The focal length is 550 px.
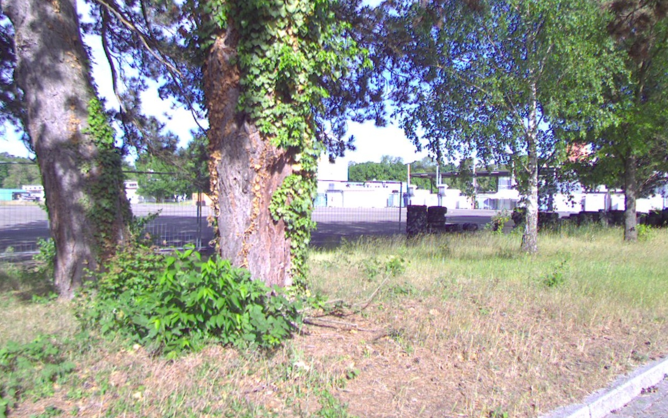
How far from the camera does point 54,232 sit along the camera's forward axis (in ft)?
18.5

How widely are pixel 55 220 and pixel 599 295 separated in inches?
246

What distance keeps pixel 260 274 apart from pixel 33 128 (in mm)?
3062

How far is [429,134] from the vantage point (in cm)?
1274

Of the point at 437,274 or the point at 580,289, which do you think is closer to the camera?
the point at 580,289

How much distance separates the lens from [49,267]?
5.68m

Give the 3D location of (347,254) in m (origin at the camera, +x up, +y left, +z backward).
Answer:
(-0.84, -0.25, -10.87)

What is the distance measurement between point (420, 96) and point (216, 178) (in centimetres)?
748

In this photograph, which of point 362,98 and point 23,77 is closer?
point 23,77

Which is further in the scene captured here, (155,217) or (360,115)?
(360,115)

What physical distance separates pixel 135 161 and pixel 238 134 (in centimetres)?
826

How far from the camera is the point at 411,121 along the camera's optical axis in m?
13.0

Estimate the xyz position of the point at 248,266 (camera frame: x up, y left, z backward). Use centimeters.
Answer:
(-47, 72, -462)

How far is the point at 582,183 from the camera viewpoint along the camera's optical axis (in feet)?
62.8

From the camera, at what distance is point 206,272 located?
3.92 meters

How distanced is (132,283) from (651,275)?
7.33 m

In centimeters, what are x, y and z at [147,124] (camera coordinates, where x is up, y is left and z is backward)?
(178, 408, -1184)

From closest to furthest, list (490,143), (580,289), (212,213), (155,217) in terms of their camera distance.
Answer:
(212,213), (580,289), (155,217), (490,143)

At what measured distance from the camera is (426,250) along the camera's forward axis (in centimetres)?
1209

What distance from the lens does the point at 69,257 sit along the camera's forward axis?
5.57 metres

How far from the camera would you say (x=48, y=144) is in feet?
18.1

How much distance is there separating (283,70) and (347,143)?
9109 mm

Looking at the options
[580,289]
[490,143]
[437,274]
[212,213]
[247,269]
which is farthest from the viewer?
[490,143]
